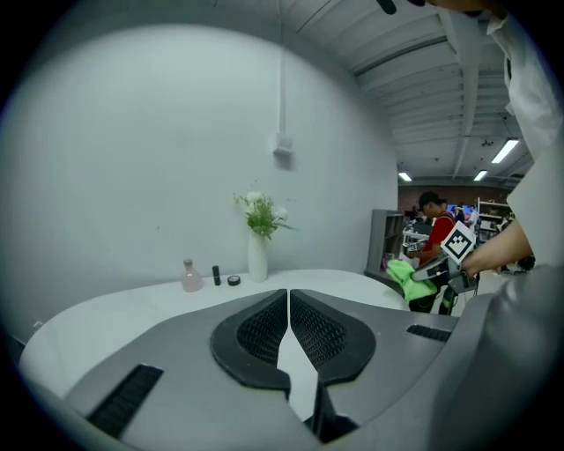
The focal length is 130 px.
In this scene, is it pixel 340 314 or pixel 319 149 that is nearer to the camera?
pixel 340 314

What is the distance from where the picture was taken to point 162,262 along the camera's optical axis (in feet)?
1.302

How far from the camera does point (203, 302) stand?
341mm

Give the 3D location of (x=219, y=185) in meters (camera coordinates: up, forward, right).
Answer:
(0.160, 0.491, -0.259)

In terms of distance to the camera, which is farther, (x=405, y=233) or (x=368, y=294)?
(x=405, y=233)

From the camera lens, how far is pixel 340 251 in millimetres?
933

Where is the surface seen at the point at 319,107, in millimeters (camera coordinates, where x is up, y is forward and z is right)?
(791, 701, 233)

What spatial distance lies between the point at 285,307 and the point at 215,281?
0.447 meters

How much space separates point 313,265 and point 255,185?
57.5 centimetres

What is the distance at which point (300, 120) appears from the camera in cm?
63.9

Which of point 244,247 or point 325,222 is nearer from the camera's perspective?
point 244,247

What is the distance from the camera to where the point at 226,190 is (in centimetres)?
50.5

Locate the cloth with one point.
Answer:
[405, 275]

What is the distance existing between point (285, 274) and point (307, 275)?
95 mm

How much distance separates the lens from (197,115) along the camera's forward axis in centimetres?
39.4

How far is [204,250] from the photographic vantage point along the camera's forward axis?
48.3 cm

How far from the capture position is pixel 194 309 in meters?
0.304

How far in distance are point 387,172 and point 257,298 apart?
1.931 metres
